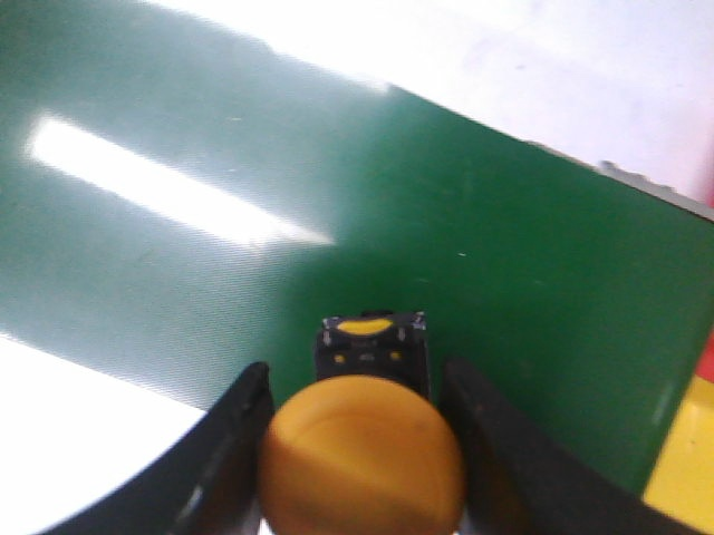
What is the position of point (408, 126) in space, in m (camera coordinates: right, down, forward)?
(0.022, -0.052, 0.221)

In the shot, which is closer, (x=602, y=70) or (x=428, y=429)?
(x=428, y=429)

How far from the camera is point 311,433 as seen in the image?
8.8 cm

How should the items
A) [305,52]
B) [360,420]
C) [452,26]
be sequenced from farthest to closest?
[452,26], [305,52], [360,420]

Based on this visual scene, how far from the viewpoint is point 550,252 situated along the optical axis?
0.226 metres

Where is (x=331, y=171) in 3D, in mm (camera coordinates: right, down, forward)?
(-9, -33, 220)

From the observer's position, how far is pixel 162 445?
0.284m

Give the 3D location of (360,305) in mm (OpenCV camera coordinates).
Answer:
(3, 21, 222)

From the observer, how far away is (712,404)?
299 mm

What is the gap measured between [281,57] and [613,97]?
0.189 m

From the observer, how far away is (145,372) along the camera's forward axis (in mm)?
216

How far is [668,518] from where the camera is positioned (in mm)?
62

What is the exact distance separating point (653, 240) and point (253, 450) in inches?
7.90

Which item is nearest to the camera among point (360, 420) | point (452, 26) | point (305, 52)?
point (360, 420)

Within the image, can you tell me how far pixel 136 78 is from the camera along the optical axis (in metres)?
0.213

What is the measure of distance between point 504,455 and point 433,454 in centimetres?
1.4

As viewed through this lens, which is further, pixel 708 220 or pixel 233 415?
pixel 708 220

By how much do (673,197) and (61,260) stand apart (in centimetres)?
24.7

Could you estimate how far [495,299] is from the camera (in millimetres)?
225

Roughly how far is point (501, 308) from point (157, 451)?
18.9cm

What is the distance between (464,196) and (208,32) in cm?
12.0

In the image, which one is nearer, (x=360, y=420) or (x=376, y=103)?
(x=360, y=420)

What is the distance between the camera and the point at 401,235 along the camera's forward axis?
0.222 m
